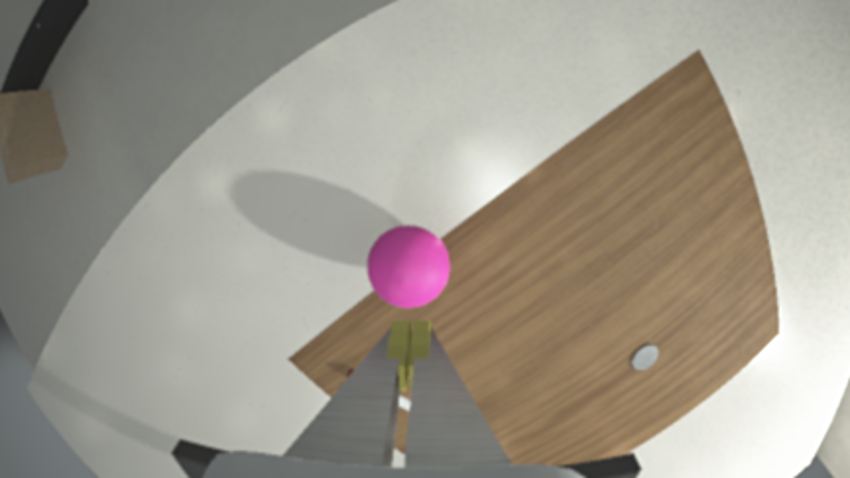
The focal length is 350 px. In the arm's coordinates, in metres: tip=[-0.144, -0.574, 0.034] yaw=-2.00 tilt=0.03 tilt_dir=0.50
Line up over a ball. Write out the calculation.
Ball: pixel (408, 266)
Going straight down, the gripper lands at: (420, 280)
Gap right in the picture ≈ -0.006 m
Gap up in the picture ≈ 0.008 m
Picture right, in the arm's axes = (cos(yaw), sin(yaw)) = (cos(-2.00), sin(-2.00)) = (-0.416, -0.909)
Picture up, in the arm's axes = (-sin(yaw), cos(yaw)) = (0.909, -0.416)
Move = gap right · picture right + gap up · picture up = -0.006 · (-0.416, -0.909) + 0.008 · (0.909, -0.416) = (0.010, 0.002) m
Goal = tip + move = (-0.144, -0.574) + (0.010, 0.002) = (-0.134, -0.572) m
Length of the move = √(0.010² + 0.002²) = 0.010 m
Lined up before moving (within 0.02 m)? 0.010 < 0.02, so yes
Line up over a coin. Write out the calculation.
Coin: pixel (644, 357)
Going straight down, the gripper lands at: (420, 280)
Gap right in the picture ≈ 0.180 m
Gap up in the picture ≈ -0.089 m
Picture right, in the arm's axes = (cos(yaw), sin(yaw)) = (cos(-2.00), sin(-2.00)) = (-0.416, -0.909)
Picture up, in the arm's axes = (-sin(yaw), cos(yaw)) = (0.909, -0.416)
Move = gap right · picture right + gap up · picture up = 0.180 · (-0.416, -0.909) + (-0.089) · (0.909, -0.416) = (-0.156, -0.127) m
Goal = tip + move = (-0.144, -0.574) + (-0.156, -0.127) = (-0.300, -0.701) m
Length of the move = √((-0.156)² + (-0.127)²) = 0.201 m
Lined up before moving (within 0.02 m)? 0.201 ≥ 0.02, so no
